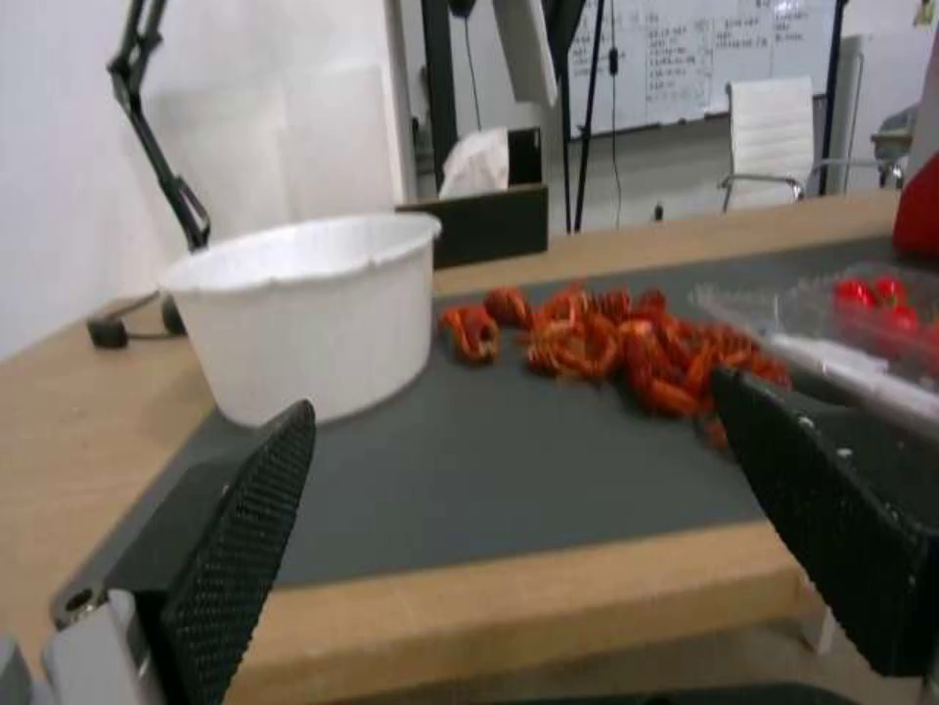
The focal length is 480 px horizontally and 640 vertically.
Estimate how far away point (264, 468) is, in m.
0.093
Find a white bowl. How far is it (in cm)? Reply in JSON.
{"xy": [311, 309], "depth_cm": 31.3}
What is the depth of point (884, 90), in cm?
256.6
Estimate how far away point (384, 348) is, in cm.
35.6
